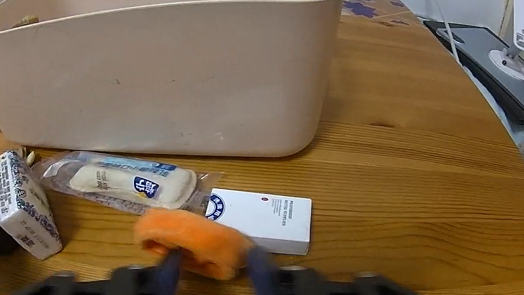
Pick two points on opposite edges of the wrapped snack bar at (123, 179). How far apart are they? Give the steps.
Real size ≈ 3.6 cm
Edge pixels: (119, 210), (127, 157)
Size in pixels = sqrt((127 - 119)^2 + (210 - 157)^2) = 54 px
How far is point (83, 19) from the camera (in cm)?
14.5
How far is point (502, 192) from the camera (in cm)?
19.6
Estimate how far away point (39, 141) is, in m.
0.243
